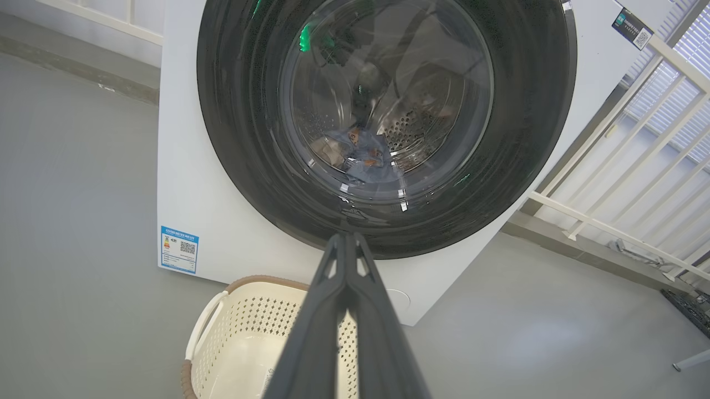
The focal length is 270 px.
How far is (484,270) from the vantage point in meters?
0.935

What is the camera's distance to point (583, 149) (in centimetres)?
102.7

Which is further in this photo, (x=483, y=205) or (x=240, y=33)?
(x=483, y=205)

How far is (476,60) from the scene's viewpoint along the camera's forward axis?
33.3 centimetres

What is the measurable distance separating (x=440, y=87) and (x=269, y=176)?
10.68 inches

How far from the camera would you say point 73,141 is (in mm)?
709

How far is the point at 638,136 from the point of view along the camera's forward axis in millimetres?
988

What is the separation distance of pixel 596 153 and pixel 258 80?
1302mm

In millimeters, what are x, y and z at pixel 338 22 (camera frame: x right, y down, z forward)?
(-20, -210, 327)

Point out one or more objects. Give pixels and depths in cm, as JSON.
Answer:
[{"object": "white railing", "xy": [610, 166], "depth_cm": 105.3}]

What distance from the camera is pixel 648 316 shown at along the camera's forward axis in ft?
3.553

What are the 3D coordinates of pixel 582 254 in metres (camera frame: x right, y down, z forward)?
(1.058, 0.283, 1.215)

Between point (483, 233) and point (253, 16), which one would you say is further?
point (483, 233)

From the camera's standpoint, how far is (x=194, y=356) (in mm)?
328

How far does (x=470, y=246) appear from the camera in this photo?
19.35 inches

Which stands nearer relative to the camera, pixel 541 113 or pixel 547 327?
pixel 541 113

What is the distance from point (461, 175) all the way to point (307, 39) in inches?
10.90

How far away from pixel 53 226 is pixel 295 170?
534 mm
